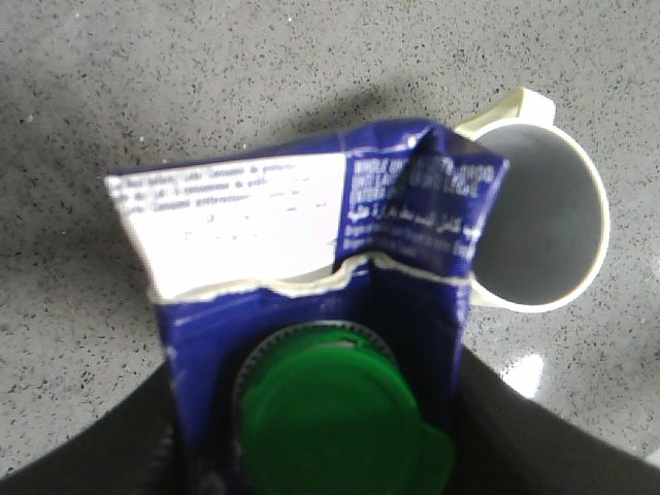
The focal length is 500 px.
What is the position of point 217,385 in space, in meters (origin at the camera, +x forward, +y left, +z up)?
(0.084, 0.019, -0.026)

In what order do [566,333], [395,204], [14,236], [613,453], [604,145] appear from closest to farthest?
1. [613,453]
2. [395,204]
3. [14,236]
4. [566,333]
5. [604,145]

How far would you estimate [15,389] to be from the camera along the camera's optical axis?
0.25 metres

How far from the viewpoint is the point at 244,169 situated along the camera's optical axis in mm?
71

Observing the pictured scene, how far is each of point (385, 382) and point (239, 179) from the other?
0.04 m

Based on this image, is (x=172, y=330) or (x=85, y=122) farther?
(x=85, y=122)

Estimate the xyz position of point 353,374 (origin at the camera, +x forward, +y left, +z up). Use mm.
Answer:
(77, -3, -23)

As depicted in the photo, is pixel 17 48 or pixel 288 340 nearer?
pixel 288 340

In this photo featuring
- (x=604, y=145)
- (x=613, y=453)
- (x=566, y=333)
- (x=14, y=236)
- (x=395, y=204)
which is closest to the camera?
(x=613, y=453)

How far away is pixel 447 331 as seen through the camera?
8.2 cm

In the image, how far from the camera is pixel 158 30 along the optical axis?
290 millimetres

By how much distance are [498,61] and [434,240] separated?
29.6cm

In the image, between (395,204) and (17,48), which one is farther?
(17,48)

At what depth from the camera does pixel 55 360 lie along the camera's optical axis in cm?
25.7

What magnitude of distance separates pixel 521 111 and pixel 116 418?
22.8 centimetres

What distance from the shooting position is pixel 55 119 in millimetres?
271

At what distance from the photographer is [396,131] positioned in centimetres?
8.2

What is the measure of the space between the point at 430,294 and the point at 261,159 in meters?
0.04

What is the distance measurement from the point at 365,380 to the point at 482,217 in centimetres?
3.0

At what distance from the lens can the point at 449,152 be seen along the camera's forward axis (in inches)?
3.13

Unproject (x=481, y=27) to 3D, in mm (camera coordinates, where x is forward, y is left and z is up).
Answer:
(339, -100, 131)

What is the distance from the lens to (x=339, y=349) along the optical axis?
7.6 cm

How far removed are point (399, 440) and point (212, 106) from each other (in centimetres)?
25.1
